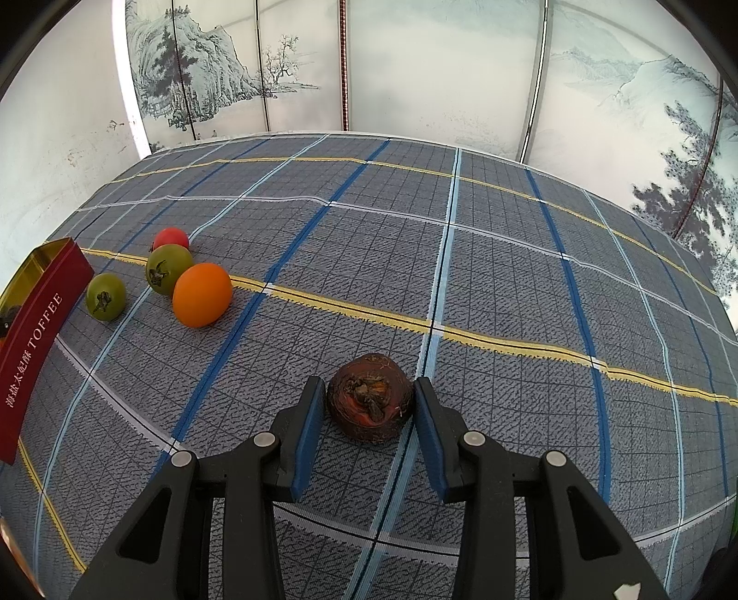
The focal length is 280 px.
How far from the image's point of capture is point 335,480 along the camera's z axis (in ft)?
0.332

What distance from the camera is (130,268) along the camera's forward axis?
0.624ft

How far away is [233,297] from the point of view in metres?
0.163

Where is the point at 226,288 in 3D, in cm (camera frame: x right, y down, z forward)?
(-7.9, -1.4, 14.6)

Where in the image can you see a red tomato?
(171, 239)

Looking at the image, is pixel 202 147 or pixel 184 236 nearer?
pixel 184 236

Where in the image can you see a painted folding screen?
[415, 69]

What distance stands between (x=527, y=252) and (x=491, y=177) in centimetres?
14.8

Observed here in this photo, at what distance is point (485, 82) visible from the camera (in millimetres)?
463

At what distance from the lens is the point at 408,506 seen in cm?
9.4

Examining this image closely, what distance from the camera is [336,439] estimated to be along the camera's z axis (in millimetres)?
112

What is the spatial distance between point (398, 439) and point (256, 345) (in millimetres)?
87

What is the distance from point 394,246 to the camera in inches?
7.64

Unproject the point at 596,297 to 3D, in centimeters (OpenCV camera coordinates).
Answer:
(17.7, -1.2, 16.5)

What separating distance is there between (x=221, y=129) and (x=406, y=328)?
54.40 inches

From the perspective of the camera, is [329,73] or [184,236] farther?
[329,73]

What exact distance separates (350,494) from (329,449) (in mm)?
22

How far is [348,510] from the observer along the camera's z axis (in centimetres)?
9.3
